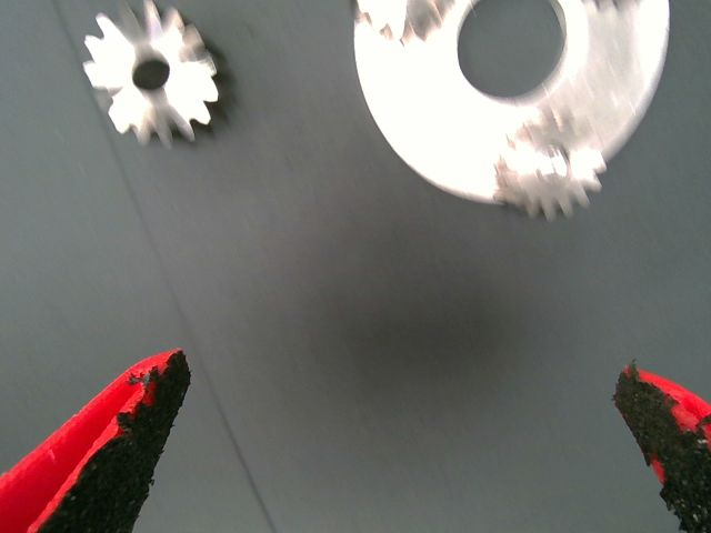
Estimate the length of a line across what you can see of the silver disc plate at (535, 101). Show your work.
Physical size ≈ 13.6 cm
Edge pixels: (367, 101), (650, 101)
Size in pixels = 650 - 367 = 283 px
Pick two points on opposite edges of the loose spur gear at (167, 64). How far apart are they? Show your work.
Physical size ≈ 4.3 cm
Edge pixels: (110, 95), (203, 46)
Size in pixels = sqrt((203 - 110)^2 + (95 - 46)^2) = 105 px
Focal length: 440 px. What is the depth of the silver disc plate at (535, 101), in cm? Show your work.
Distance from the camera = focal length * physical size / size in pixels = 440 * 13.6 / 283 = 21.1 cm
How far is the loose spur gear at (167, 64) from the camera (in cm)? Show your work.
Distance from the camera = focal length * physical size / size in pixels = 440 * 4.3 / 105 = 18.0 cm
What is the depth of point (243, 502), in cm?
26.2
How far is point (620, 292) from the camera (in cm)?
23.4
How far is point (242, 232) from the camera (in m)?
0.22
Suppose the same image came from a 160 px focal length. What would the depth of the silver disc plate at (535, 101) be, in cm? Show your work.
Distance from the camera = focal length * physical size / size in pixels = 160 * 13.6 / 283 = 7.7 cm
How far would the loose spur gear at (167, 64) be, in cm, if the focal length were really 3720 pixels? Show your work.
Distance from the camera = focal length * physical size / size in pixels = 3720 * 4.3 / 105 = 152.3 cm
